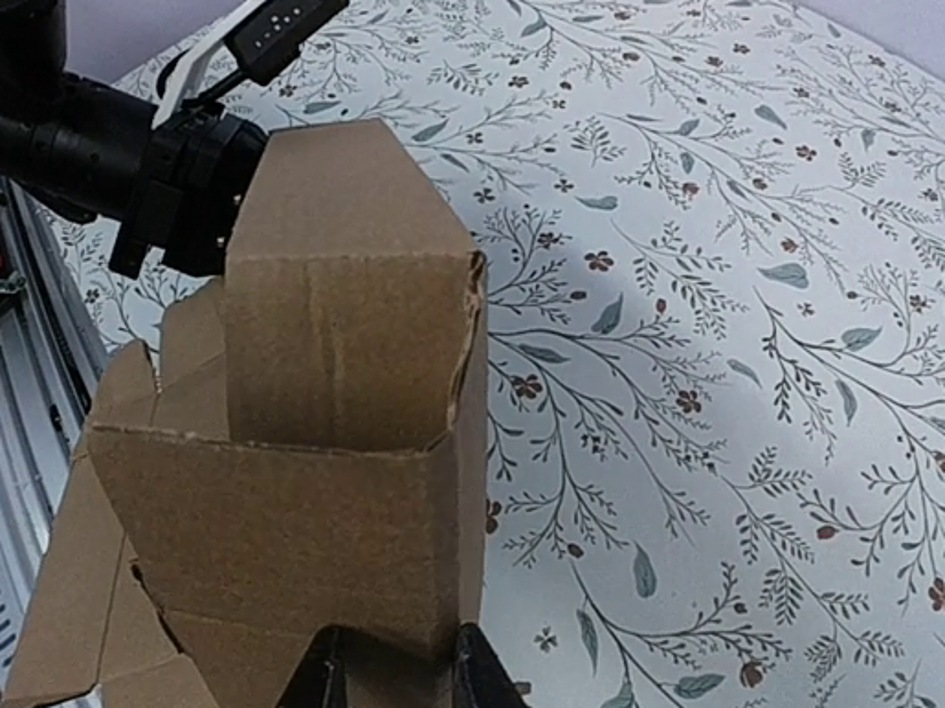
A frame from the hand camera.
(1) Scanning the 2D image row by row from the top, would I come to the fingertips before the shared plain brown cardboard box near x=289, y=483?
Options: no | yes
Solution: no
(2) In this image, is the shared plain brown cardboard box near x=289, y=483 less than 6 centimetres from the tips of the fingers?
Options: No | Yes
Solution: Yes
